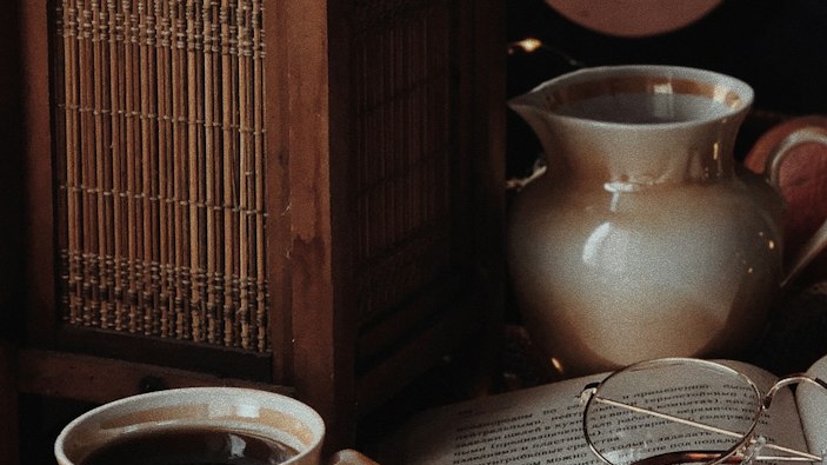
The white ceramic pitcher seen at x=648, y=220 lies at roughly 97 cm from the camera.
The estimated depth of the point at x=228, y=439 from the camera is 85 cm.
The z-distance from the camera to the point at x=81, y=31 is 93 cm.
